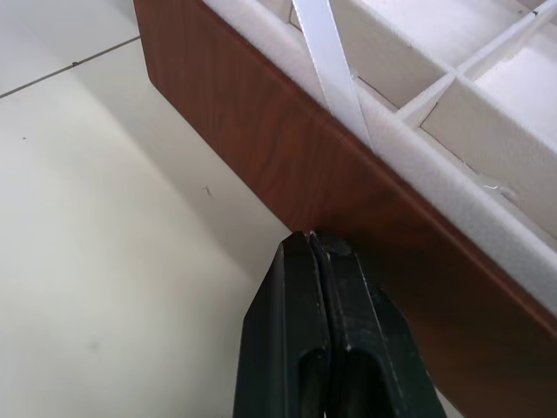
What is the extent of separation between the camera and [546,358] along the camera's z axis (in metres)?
0.07

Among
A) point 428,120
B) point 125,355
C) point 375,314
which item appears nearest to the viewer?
point 375,314

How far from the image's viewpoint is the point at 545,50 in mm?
179

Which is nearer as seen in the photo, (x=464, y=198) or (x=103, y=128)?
(x=464, y=198)

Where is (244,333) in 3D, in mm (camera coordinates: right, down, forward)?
(-6, 23, 63)

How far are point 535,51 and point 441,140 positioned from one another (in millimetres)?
105

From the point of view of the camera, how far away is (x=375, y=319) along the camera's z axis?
6.1 centimetres

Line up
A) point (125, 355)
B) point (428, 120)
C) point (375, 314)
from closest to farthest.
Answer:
point (375, 314)
point (125, 355)
point (428, 120)

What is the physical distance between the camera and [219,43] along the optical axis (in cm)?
9.0

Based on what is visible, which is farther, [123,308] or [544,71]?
[544,71]

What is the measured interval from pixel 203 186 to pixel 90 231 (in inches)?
1.52

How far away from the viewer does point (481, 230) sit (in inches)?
2.75

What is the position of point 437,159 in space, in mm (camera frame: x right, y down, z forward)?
(30, -9, 65)

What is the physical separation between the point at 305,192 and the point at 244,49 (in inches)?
1.54

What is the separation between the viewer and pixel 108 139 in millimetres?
127

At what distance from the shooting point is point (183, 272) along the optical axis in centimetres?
10.5

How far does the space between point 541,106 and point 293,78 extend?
0.15 metres

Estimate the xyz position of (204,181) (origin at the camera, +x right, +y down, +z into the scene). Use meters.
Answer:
(-0.026, -0.010, 0.123)

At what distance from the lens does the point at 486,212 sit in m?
0.07

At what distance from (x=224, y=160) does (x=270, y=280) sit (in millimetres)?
66

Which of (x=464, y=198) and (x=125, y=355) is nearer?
(x=464, y=198)

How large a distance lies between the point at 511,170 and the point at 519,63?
0.292 feet

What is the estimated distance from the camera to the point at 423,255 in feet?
0.23
